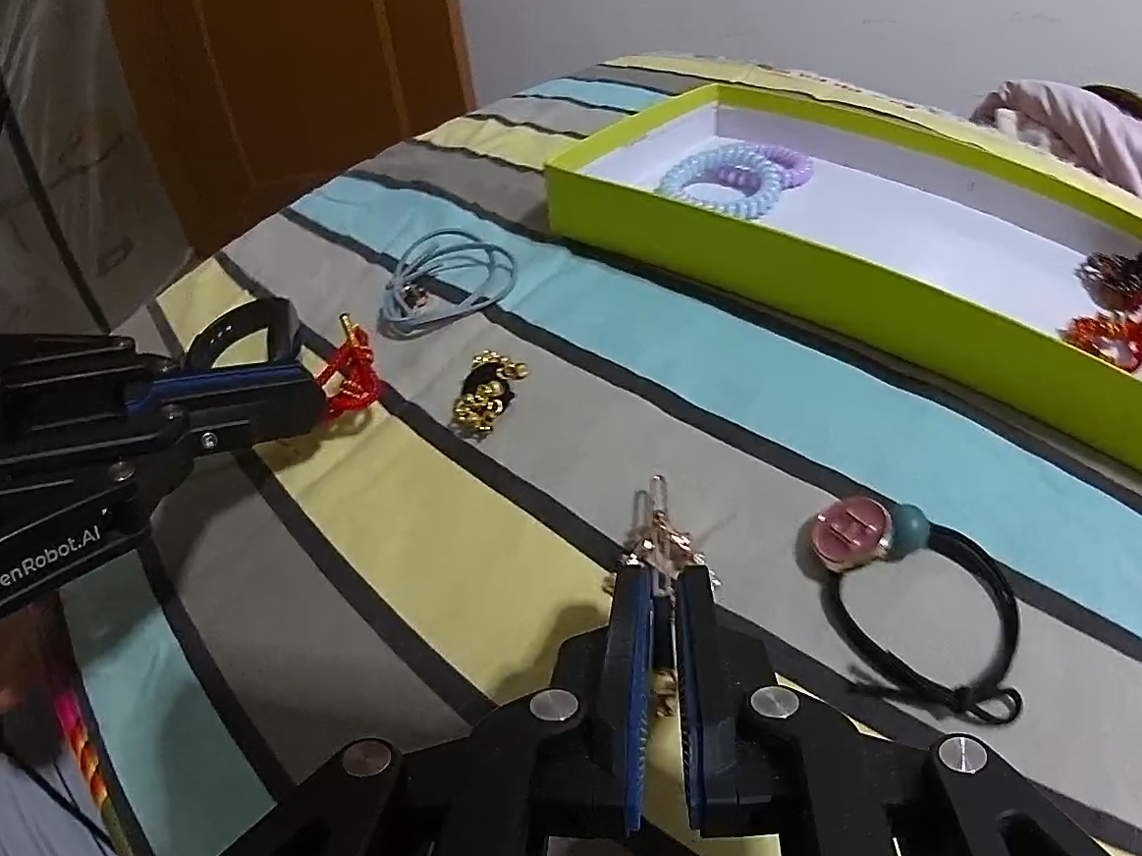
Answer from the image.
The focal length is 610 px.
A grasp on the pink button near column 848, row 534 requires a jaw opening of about 2.0 cm.
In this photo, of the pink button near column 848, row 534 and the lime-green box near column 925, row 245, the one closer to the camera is the pink button.
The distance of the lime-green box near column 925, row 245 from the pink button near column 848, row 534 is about 16.6 cm.
